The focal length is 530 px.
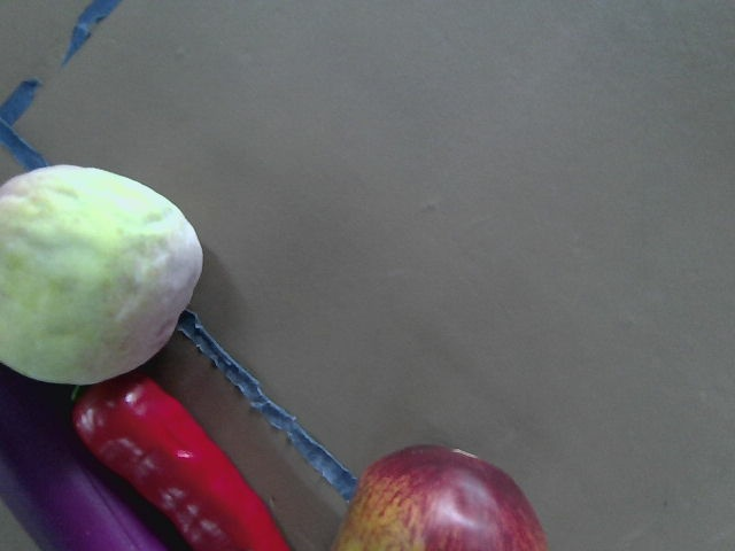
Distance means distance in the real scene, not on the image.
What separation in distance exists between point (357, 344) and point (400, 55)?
0.122 metres

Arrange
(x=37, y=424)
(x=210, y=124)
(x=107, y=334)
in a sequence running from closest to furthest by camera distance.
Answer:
1. (x=107, y=334)
2. (x=37, y=424)
3. (x=210, y=124)

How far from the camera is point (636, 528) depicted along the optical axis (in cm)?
21.3

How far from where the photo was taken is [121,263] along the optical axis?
6.65 inches

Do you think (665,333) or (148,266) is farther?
(665,333)

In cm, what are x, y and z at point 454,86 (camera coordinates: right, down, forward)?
(3.5, -7.7, 21.9)

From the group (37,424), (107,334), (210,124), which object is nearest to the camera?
(107,334)

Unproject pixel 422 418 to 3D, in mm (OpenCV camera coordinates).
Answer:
(22, 60, 221)

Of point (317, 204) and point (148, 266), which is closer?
point (148, 266)

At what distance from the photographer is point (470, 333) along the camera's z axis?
8.61 inches

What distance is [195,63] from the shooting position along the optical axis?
22.9cm

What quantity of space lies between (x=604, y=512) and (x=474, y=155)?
154mm

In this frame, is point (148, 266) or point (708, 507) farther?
point (708, 507)

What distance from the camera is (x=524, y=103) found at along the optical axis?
0.216 m

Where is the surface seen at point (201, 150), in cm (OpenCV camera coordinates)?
(-7.2, -5.3, 22.9)

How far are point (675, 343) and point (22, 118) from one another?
0.295 m

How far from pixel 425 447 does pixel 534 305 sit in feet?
0.235

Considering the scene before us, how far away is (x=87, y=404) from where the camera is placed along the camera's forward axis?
8.05 inches

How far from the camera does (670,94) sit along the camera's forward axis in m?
0.211

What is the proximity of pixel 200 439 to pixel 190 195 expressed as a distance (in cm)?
10.2

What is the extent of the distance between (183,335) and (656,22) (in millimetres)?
234

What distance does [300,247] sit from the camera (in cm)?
22.5

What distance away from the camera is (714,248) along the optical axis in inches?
8.24
